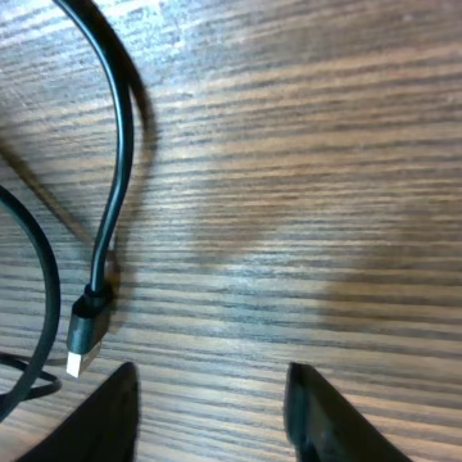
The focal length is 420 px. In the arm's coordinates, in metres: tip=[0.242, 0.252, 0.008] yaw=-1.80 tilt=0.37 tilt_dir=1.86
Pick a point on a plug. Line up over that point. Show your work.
Plug: pixel (90, 307)
Going straight down, the gripper lands at: (243, 319)
Error right in the picture: about -0.040 m
Error up in the picture: about 0.001 m
Picture right, in the arm's axes = (cos(yaw), sin(yaw)) = (cos(-1.80), sin(-1.80)) = (-0.227, -0.974)
Picture up, in the arm's axes = (-sin(yaw), cos(yaw)) = (0.974, -0.227)
Move = error right * picture right + error up * picture up = -0.040 * (-0.227, -0.974) + 0.001 * (0.974, -0.227) = (0.010, 0.039) m
New position = tip + move = (0.242, 0.252) + (0.010, 0.039) = (0.252, 0.291) m
Distance to move = sqrt(0.010^2 + 0.039^2) = 0.040 m
Lined up to begin with (within 0.02 m)? 0.040 >= 0.02, so no
